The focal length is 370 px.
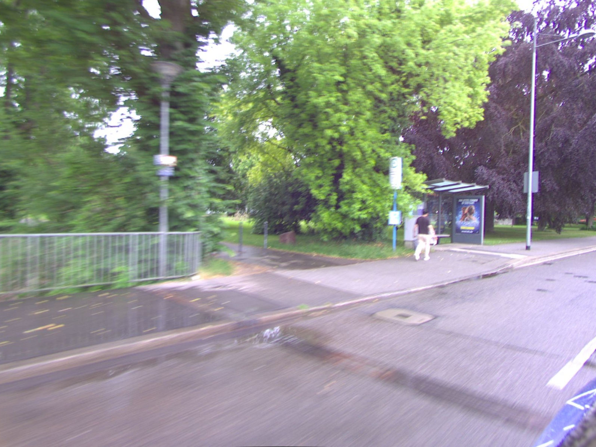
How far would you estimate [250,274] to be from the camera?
867cm

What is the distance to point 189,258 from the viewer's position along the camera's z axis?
7.77 meters

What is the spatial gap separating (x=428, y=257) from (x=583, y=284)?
4.43 meters

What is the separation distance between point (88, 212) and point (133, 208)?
0.96 metres

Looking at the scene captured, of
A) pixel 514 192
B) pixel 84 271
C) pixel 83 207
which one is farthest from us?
pixel 514 192

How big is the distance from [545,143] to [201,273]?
22415 mm

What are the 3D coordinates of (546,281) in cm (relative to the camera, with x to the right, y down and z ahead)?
(610, 136, 938)

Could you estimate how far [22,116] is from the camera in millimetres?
9397

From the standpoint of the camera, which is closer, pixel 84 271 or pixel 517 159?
pixel 84 271

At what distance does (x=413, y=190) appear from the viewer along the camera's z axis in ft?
53.0

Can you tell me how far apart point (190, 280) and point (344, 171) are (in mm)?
7046

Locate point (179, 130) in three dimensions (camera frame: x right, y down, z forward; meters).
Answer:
(-2.57, -1.93, 7.89)

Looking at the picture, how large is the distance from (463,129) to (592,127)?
24.0 ft

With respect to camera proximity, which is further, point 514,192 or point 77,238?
point 514,192

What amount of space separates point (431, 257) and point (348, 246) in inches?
113

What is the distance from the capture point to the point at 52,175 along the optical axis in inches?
356

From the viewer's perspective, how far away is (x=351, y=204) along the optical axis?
1381cm

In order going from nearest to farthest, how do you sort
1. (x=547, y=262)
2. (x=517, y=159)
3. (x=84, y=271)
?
(x=84, y=271), (x=547, y=262), (x=517, y=159)

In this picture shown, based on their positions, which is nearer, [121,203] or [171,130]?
[121,203]

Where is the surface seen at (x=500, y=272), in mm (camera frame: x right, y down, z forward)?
(5852, 1354, 10975)

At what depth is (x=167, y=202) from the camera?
24.4ft

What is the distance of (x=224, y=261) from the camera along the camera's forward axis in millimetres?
9648

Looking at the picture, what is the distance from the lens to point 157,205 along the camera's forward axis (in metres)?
7.70
